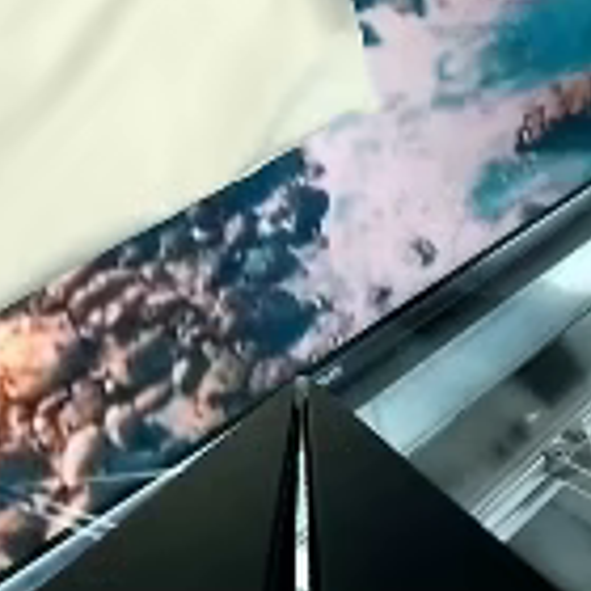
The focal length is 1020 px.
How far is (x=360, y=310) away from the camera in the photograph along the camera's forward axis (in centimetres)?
54.6

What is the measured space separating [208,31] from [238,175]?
70 mm

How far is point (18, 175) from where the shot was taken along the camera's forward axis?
0.42 meters

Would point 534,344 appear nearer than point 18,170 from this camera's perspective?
No

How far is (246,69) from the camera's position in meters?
0.49

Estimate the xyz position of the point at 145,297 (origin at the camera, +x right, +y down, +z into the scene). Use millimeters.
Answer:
(-68, 1, 463)

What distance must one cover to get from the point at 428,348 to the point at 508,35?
201mm

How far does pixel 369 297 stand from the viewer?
1.796ft

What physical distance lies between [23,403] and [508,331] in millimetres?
303

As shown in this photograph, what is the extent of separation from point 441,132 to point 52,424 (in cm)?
27.4

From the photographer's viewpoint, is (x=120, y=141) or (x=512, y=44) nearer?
(x=120, y=141)

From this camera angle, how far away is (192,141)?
18.63 inches

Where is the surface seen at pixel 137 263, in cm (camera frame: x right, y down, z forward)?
(-7.2, -1.4, 46.1)

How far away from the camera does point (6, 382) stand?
423 mm

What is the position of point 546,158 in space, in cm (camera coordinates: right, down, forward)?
(15.9, -8.7, 64.0)

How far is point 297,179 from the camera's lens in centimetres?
51.6

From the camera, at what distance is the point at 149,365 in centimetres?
46.4

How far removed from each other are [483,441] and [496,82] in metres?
0.21

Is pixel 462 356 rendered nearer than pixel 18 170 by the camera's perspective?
No

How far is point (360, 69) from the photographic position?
1.760 feet

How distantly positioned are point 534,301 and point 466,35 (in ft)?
0.55
